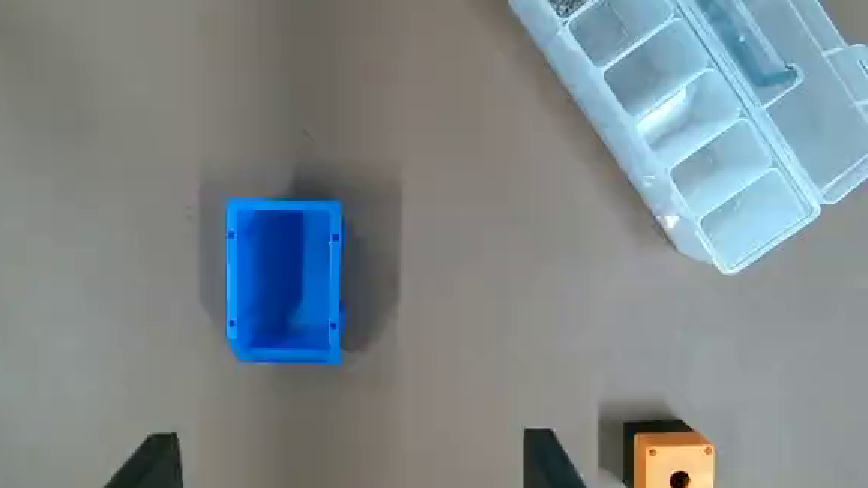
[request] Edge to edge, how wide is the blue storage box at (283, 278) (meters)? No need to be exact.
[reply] 0.12
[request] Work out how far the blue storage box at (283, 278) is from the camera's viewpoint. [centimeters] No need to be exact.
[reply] 65
